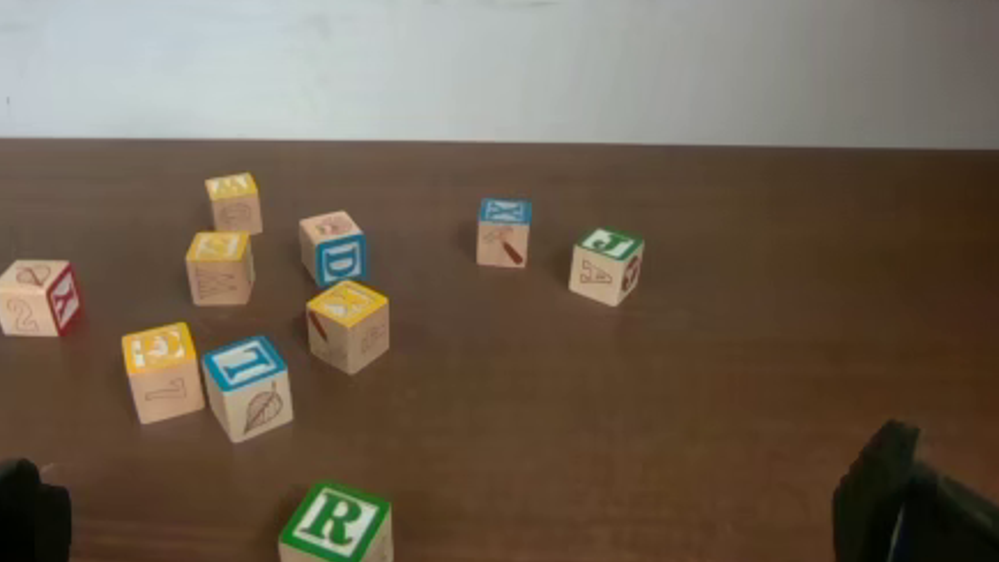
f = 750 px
Q: If someone slid the block @ x=337, y=544 over to the cube @ x=346, y=314, would it travel up or down in the frame?
A: Up.
Q: Is the cube @ x=346, y=314 more than 19 millimetres in width?
A: Yes.
Q: does moving the block @ x=337, y=544 to the cube @ x=346, y=314 mean bringing it closer to the camera or farther from the camera?
A: Farther.
Q: Which way should someone move the block @ x=337, y=544 so it appears centred left-to-right in the photo, with the camera unchanged?
A: Right.
Q: If the camera stays put, does the cube @ x=346, y=314 need to go right or left to end up horizontally centred?
A: Right.
